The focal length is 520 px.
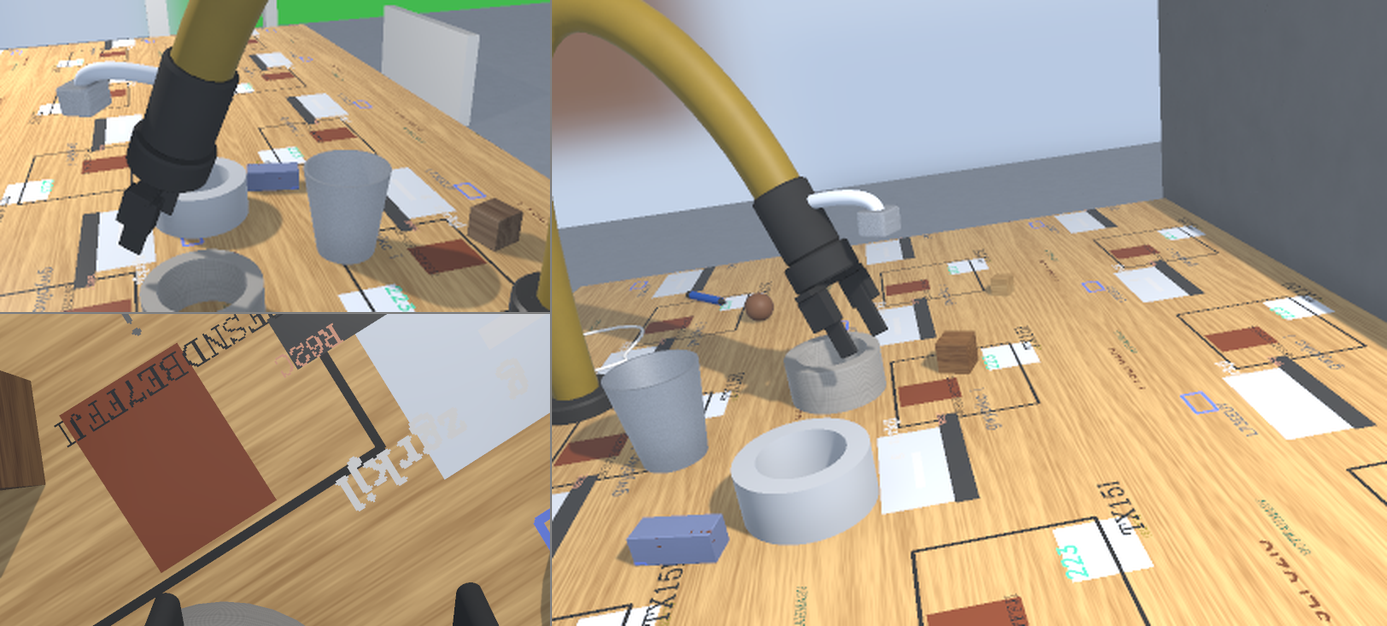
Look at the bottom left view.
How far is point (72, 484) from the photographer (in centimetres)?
18.6

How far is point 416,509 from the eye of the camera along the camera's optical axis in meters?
0.184

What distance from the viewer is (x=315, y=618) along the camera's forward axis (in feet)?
0.605

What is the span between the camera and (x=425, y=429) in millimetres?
183

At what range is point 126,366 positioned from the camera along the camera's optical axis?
0.607ft

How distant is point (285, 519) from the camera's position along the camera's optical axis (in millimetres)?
184

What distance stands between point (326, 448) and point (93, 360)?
8.6 cm

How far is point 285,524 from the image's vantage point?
18.4cm

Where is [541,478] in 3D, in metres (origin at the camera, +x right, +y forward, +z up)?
(0.096, 0.183, -0.003)

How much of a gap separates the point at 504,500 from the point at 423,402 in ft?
0.150

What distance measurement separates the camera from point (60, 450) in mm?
186

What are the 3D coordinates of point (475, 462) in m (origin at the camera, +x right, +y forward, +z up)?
(0.072, 0.183, 0.003)

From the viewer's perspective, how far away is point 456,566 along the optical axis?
184 millimetres

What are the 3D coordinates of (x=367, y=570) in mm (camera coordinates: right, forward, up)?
(33, 184, -36)
